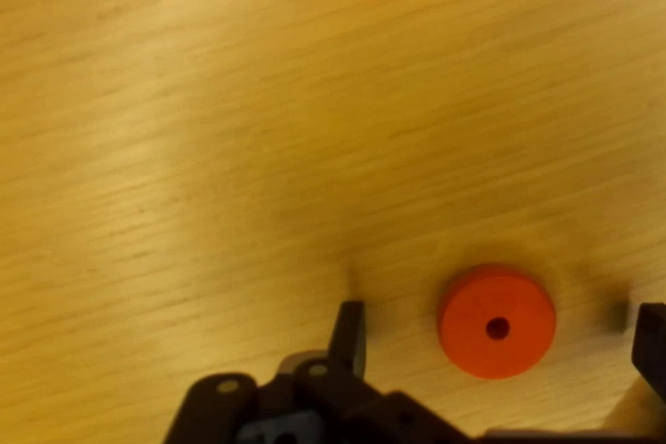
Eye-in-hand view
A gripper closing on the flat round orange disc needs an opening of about 3.6 cm.
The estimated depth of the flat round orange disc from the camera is 15.7 cm.
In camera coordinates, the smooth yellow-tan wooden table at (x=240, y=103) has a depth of 14.3 cm.
